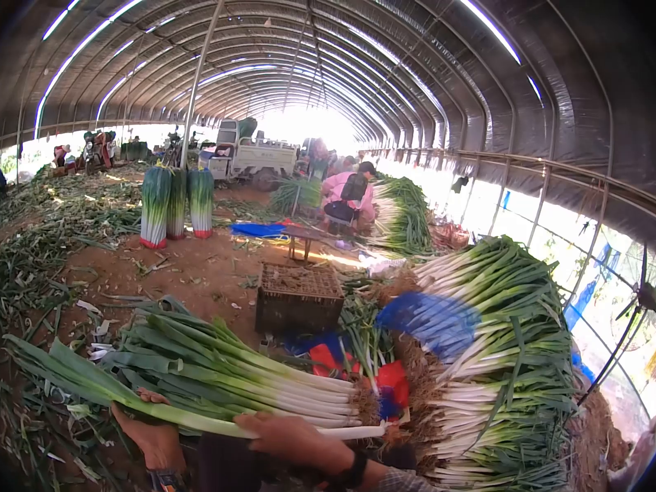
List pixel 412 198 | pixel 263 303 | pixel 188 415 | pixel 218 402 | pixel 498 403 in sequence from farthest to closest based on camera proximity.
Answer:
pixel 412 198 → pixel 263 303 → pixel 498 403 → pixel 218 402 → pixel 188 415

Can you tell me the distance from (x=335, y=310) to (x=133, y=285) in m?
1.30

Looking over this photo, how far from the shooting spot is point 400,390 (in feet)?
3.21

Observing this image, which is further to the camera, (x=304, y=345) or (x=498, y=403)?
(x=304, y=345)

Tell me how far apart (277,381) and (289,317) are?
2.295 ft

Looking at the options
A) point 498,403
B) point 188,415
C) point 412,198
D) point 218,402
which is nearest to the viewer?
point 188,415

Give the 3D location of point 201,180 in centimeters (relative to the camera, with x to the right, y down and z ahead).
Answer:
(-109.4, -58.5, 195.4)

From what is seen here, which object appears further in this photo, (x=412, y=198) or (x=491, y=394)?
(x=412, y=198)

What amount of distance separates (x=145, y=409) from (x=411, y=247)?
10.785 ft

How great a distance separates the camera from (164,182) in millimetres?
1547

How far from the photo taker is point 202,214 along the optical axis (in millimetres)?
2071

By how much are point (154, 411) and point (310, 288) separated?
1123 millimetres

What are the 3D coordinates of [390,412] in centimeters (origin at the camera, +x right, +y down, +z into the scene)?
(30.0, 77.2, 96.6)

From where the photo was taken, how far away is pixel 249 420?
11.86 inches

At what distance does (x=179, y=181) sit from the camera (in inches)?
71.24

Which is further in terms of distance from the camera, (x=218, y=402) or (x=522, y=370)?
(x=522, y=370)

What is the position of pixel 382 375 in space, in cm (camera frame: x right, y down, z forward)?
(28.6, 66.3, 116.1)

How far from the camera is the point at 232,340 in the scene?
26.92 inches

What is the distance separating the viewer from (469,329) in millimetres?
903

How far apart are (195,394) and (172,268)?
1.37 m

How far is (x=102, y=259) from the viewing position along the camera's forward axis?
1.27 metres

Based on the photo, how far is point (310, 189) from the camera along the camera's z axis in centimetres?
307.3

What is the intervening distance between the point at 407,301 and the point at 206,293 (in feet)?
3.96
